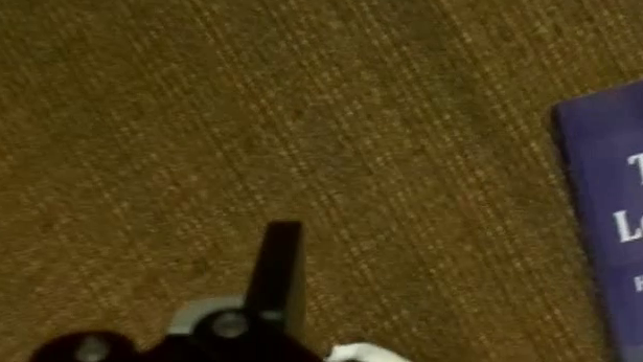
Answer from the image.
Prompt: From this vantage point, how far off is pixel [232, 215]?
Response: 28.9 centimetres, roughly.

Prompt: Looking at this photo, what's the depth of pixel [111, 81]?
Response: That's 29.8 centimetres.

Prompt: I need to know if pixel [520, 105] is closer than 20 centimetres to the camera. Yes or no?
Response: No.

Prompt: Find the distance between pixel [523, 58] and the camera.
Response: I'd estimate 27.0 centimetres.

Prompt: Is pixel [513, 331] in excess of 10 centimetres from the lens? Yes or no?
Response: Yes.

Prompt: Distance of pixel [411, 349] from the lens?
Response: 27.5 centimetres, roughly.

